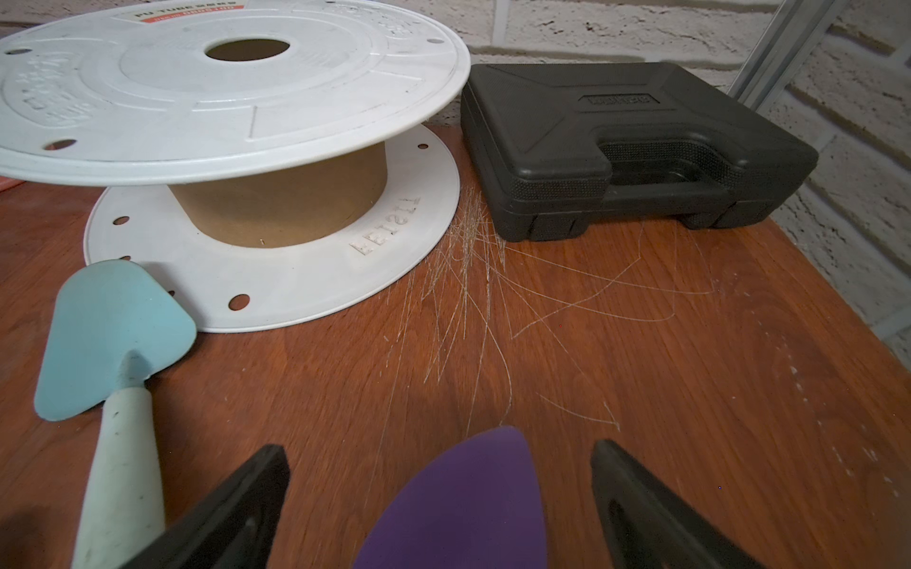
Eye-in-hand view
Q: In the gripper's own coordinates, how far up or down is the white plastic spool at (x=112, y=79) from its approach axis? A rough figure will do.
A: up 4 in
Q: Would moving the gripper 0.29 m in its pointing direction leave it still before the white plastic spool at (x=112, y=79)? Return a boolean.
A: false
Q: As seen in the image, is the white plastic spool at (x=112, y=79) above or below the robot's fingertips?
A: above
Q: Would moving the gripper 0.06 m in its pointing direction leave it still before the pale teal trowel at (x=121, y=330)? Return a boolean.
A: true
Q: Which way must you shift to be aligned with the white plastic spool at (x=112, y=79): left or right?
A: left
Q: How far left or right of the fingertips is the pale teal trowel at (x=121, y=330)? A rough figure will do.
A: left 7 in
